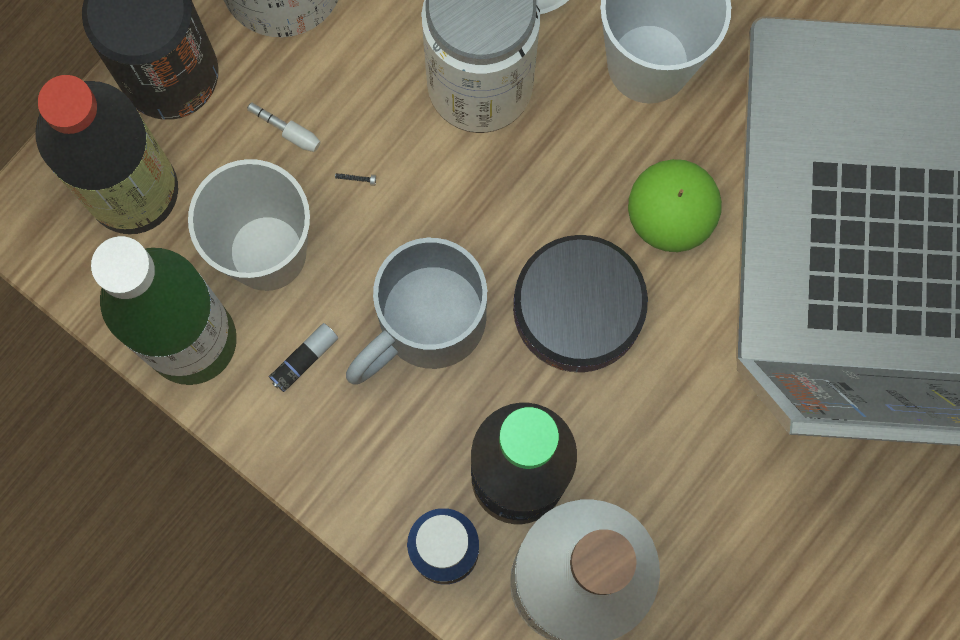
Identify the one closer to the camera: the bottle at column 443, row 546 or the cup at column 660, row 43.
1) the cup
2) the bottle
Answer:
2) the bottle
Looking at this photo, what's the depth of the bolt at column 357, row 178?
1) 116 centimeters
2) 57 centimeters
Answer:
1) 116 centimeters
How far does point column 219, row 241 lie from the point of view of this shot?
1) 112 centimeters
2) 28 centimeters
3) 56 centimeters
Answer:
1) 112 centimeters
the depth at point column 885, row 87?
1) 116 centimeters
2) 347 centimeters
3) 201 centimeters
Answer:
1) 116 centimeters
